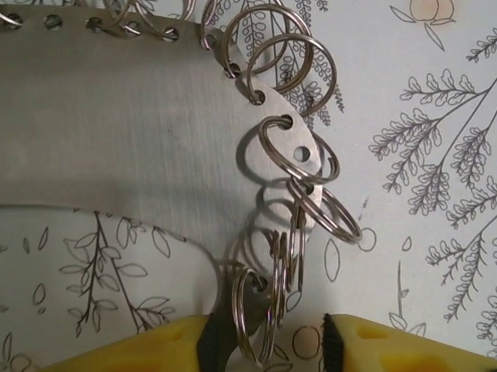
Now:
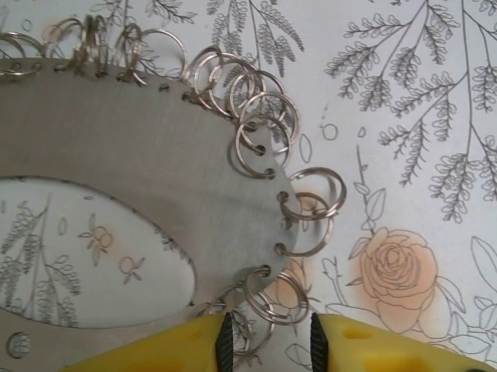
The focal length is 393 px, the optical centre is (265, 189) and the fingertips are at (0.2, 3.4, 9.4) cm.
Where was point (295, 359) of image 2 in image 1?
out of view
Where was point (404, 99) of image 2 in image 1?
[464, 203]
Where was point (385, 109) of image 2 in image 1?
[439, 215]
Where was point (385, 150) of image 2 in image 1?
[432, 272]
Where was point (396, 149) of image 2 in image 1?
[445, 272]
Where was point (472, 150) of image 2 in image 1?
out of view
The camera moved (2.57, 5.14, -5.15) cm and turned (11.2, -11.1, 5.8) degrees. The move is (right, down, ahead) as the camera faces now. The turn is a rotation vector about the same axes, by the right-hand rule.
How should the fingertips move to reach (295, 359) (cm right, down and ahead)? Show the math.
Same point in image 1: out of view, so can't triangulate
Estimated depth ≈ 13.0 cm
Right of the camera = (x − centre x) × depth / focal length = (295 − 265) × 13.0 / 393 = 1.0 cm
Down from the camera = (y − centre y) × depth / focal length = (359 − 189) × 13.0 / 393 = 5.6 cm
From the fingertips = (right, down, depth) − fingertips = (1.0, 5.6, 13.0) − (0.2, 3.4, 9.4) = (0.8, 2.2, 3.6) cm
Between the fingers? no
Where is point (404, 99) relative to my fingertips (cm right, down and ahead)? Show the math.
Same point in image 1: (464, 203)
Lens distortion: small
Corrected for the turn = (464, 203) rotated by (-11.2, 11.1, -5.8) degrees = (583, 261)
Disparity in x = 583 − 404 = 179 px
Pixels from centre = 583 − 265 = 318 px
Depth = (focal length × move right − pixels from centre × move ahead) / disparity = (393 × 2.57 − 318 × (-5.15)) / 179 = (1010.01 − (-1637.7)) / 179 = 2647.71 / 179 = 14.8 cm
Right of the camera = (x − centre x) × depth / focal length = (404 − 265) × 14.8 / 393 = 5.2 cm
Down from the camera = (y − centre y) × depth / focal length = (99 − 189) × 14.8 / 393 = -3.4 cm
From the fingertips = (right, down, depth) − fingertips = (5.2, -3.4, 14.8) − (0.2, 3.4, 9.4) = (5.0, -6.8, 5.4) cm
Between the fingers? no
